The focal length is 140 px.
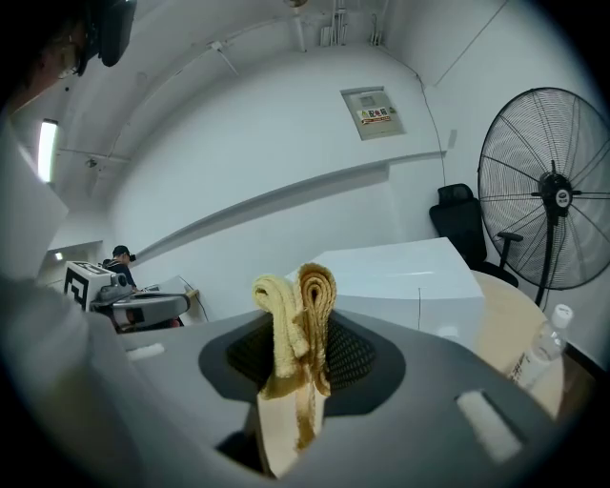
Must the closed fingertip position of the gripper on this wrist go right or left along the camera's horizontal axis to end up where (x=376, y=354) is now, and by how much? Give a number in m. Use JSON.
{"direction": "right", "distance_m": 0.038}

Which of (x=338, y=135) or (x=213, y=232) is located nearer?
(x=338, y=135)

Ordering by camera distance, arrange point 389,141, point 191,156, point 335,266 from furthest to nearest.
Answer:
point 191,156
point 389,141
point 335,266

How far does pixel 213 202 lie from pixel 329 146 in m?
1.182

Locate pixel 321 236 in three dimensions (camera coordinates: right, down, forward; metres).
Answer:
(0.155, -0.035, 1.328)

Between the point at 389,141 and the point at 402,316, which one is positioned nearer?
the point at 402,316

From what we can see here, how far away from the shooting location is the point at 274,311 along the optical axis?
3.50 inches

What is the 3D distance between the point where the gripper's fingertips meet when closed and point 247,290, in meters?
1.637

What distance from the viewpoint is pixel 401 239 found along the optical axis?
3.951 ft

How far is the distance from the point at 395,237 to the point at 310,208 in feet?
2.784

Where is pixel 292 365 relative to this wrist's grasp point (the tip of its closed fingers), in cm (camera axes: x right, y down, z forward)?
(-0.1, 2.3, -3.5)

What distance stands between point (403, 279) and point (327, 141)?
1206 millimetres

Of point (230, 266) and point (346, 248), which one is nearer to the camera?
point (346, 248)

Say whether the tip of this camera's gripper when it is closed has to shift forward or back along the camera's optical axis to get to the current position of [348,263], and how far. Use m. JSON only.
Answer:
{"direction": "forward", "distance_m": 0.310}

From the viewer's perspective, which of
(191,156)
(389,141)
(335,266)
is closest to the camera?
(335,266)

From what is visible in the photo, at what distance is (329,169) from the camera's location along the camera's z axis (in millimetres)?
1086

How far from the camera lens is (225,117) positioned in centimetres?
110.6

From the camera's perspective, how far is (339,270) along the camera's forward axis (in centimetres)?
38.6

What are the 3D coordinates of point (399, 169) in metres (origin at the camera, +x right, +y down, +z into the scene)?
(0.823, -0.620, 1.049)

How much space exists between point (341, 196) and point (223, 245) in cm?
132.3

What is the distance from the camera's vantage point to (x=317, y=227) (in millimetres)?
1320

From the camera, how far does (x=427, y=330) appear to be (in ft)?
0.568

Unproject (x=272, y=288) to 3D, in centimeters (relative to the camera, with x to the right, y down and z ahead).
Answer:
(-2.3, 3.4, 9.8)

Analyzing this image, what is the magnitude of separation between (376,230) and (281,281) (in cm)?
134.0

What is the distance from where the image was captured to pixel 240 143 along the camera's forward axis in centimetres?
113.7

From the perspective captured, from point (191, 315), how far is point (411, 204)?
3.130 meters

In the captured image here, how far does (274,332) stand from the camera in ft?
0.270
